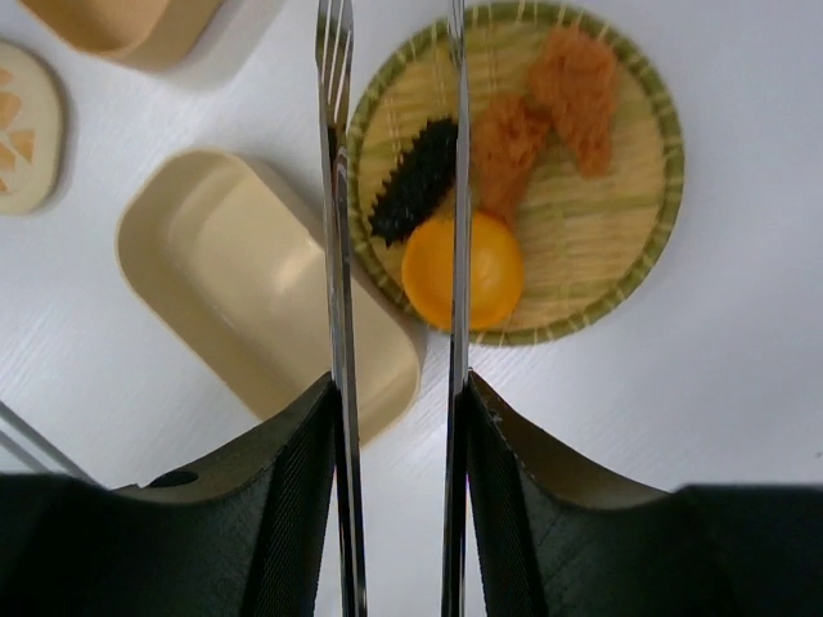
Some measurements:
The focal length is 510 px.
Q1. Is the round ribbed plate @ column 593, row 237 rightward of where the gripper currently is? Yes or no?
A1. Yes.

Q2. what's the forward distance to the round ribbed plate from the fingertips along the approach axis
[centimetres]
A2. Looks like 12.8 centimetres.

